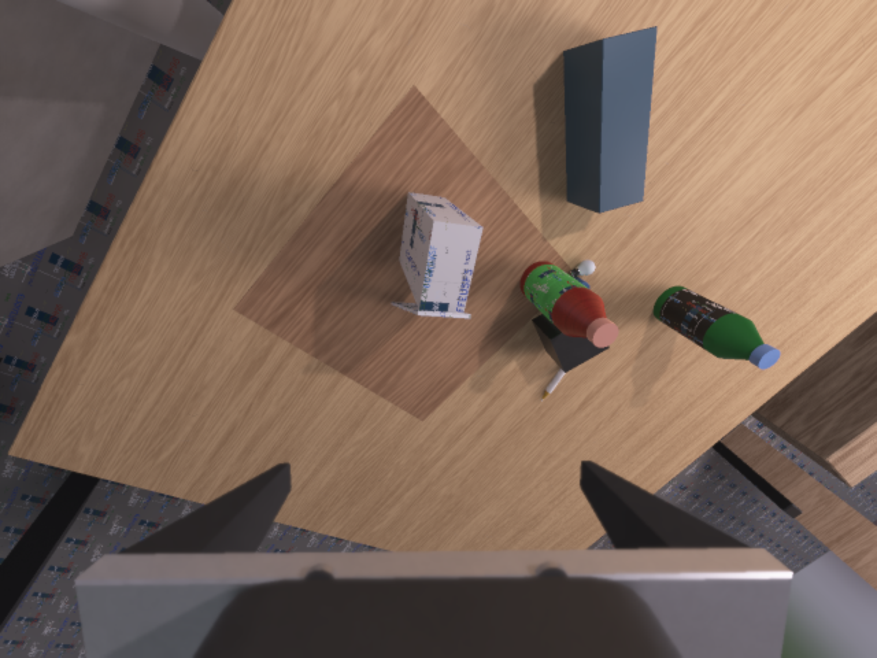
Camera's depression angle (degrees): 58
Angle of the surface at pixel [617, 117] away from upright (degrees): 90
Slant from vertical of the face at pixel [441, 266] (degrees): 90
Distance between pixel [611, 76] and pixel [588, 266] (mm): 228
